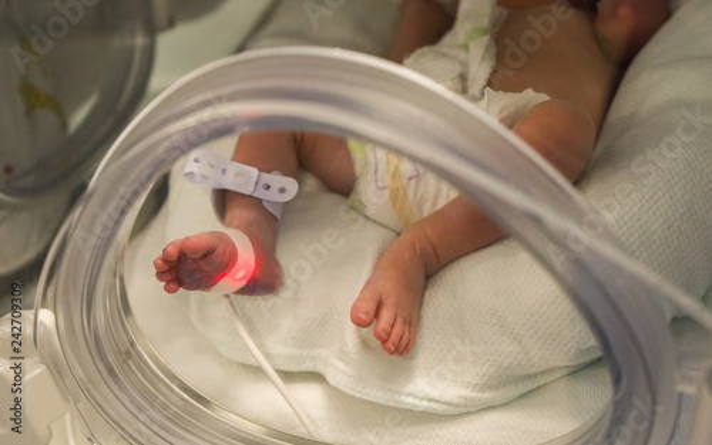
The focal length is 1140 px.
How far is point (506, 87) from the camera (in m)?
0.551
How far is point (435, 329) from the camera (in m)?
0.593
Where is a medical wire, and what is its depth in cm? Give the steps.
Location: (271, 371)
Opposite edges: (224, 295), (315, 437)
Apparent size = √((315 − 224)² + (437 − 295)²) = 169 px
True size ≈ 9.0 cm
Distance = focal length × true size / apparent size = 1140 × 9.0 / 169 = 60.7 cm
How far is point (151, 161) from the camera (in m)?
0.502
